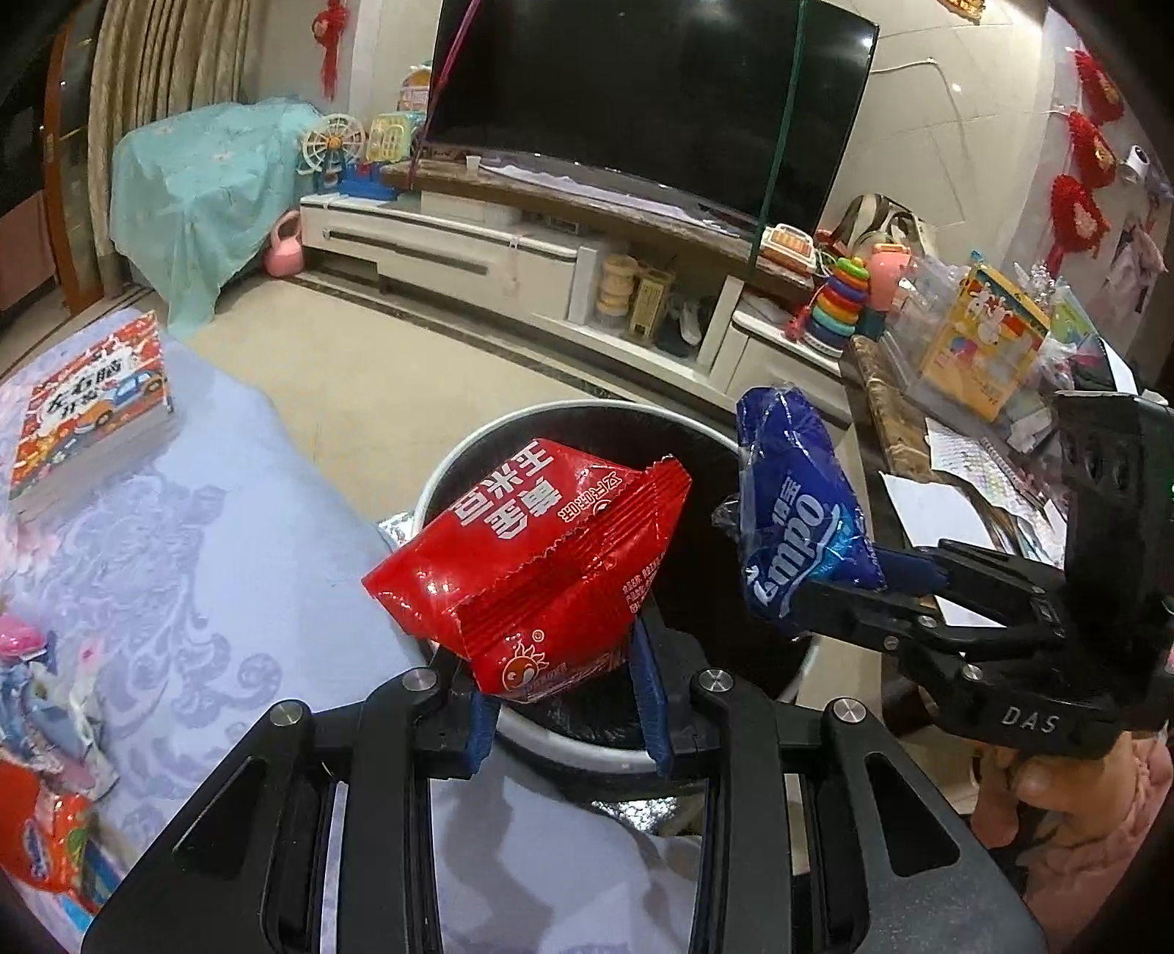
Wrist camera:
1. how wide would u say the red wrapper at column 532, row 577 is
(Unit: cm) Just the number.
4.9
2. What's the distance from my viewpoint to the red wrapper at column 532, row 577 (cm)? Just the number.
8.6
